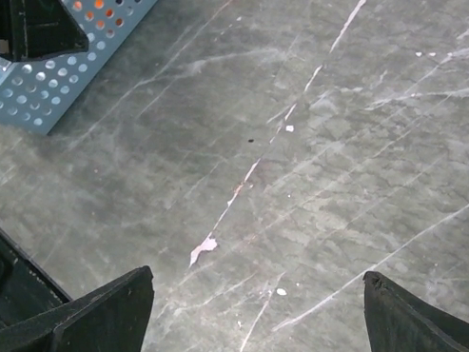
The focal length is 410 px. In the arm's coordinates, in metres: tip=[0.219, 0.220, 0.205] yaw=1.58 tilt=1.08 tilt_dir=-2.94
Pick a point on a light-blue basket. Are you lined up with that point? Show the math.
Light-blue basket: pixel (15, 94)
Going straight down, the gripper lands at: (345, 289)
Gap right in the image ≈ -0.297 m
Gap up in the image ≈ 0.183 m
Image right, in the arm's axes = (cos(yaw), sin(yaw)) = (cos(1.58), sin(1.58)) = (-0.009, 1.000)
Image up, in the arm's axes = (-sin(yaw), cos(yaw)) = (-1.000, -0.009)
Move = gap right × image right + gap up × image up = -0.297 × (-0.009, 1.000) + 0.183 × (-1.000, -0.009) = (-0.180, -0.299) m
Goal = tip + move = (0.219, 0.220) + (-0.180, -0.299) = (0.039, -0.079) m
Distance to move = √((-0.180)² + (-0.299)²) = 0.349 m
Lined up (within 0.02 m)? 0.349 ≥ 0.02, so no
